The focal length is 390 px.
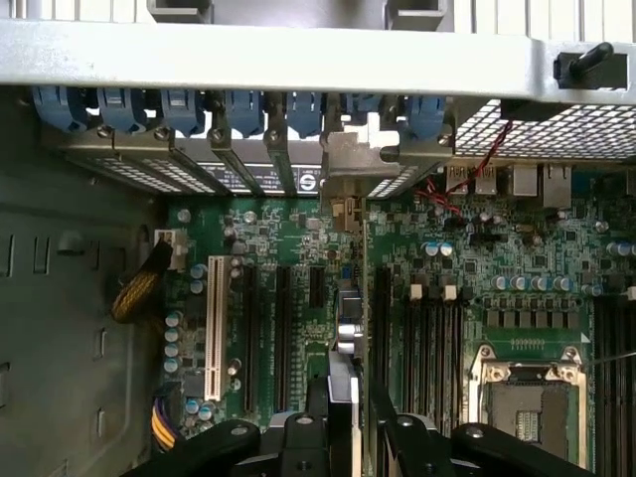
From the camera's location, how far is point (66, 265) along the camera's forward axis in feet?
0.518

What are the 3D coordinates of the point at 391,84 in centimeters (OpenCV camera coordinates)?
(1.9, -4.0, 9.9)

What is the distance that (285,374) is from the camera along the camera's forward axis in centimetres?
24.2

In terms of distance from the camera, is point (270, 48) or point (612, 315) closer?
point (270, 48)

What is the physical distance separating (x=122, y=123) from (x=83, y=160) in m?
0.036

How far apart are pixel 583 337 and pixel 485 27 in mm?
226

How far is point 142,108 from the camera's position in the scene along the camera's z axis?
0.132 m

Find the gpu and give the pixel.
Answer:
(343, 323)

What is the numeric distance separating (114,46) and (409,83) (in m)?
0.075

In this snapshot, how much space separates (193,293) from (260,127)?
5.64 inches

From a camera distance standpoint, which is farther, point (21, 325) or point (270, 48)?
point (21, 325)

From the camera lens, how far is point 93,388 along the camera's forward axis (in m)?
0.179

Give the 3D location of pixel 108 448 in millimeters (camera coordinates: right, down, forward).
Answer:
(-104, 103, 193)

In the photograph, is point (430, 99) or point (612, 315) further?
point (612, 315)

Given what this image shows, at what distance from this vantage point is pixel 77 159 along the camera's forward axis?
15.1cm

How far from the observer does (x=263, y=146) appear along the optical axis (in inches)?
5.85

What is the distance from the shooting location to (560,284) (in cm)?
24.2

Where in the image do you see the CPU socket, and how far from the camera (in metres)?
[527, 397], 0.244 metres

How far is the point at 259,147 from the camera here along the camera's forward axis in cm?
14.9
